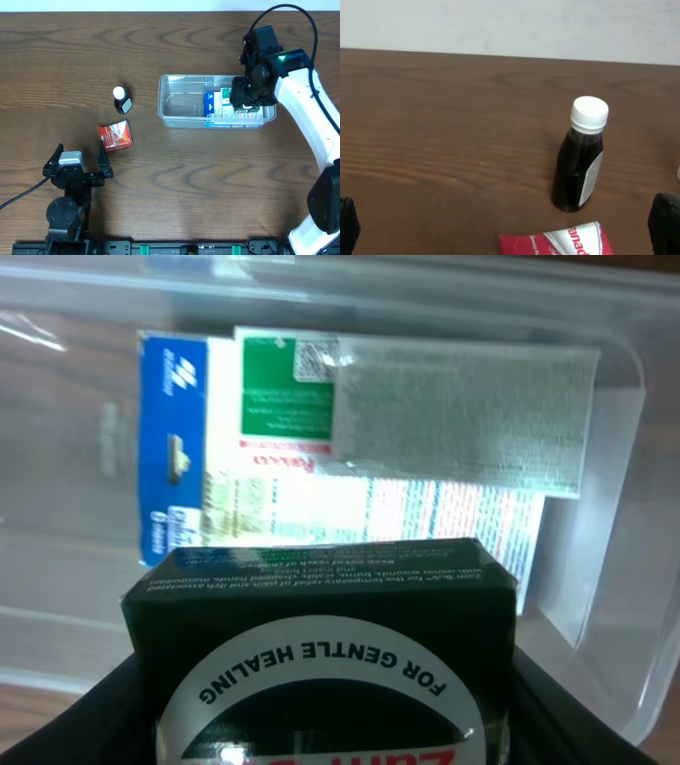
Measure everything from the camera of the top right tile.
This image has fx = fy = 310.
How far past the fingertips, in the pointing direction, is the white cap near column 590, row 114 in cm? -> about 15.2 cm
From the tips of the fingers, how far is it to the red box near column 558, row 251 in cm? -> about 16.0 cm
How far must the arm move sideways so the gripper is aligned with the white cap near column 590, row 114 in cm? -> 7.7 cm to the right
